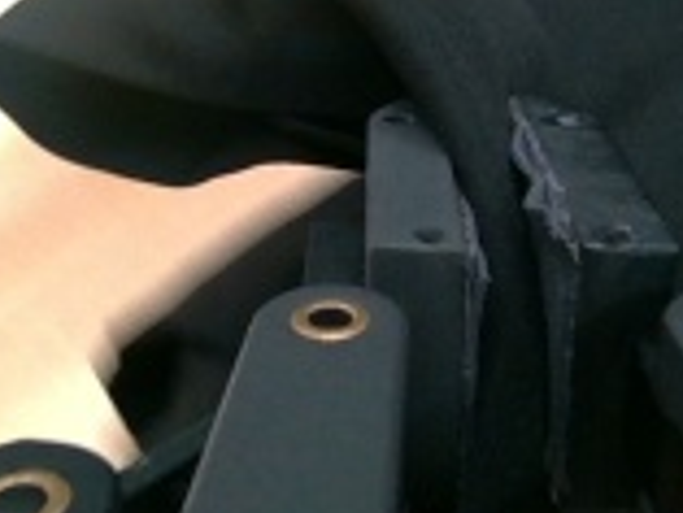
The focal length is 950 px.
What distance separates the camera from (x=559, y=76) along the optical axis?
134 mm

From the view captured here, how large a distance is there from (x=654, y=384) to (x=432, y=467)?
20 mm

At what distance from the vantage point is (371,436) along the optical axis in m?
0.063

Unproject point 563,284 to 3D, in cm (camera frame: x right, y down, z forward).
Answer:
(2.0, 0.2, 8.3)

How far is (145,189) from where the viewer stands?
0.250 meters

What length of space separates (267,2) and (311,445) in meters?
0.089

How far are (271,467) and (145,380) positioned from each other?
0.538 feet

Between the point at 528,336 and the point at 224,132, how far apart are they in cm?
7.8

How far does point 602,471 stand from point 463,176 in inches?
1.27

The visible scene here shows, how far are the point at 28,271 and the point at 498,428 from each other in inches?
6.65

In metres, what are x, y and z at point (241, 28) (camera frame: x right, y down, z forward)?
(-0.015, -0.034, 0.139)

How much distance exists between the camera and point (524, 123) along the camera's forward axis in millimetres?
108

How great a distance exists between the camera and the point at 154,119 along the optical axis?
0.499 feet

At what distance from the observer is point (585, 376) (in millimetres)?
83

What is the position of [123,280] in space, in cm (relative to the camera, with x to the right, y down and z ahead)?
(-5.3, 0.5, 23.4)

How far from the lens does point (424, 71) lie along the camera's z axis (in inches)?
4.22

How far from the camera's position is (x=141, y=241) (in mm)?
241

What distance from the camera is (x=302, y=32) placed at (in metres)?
0.138
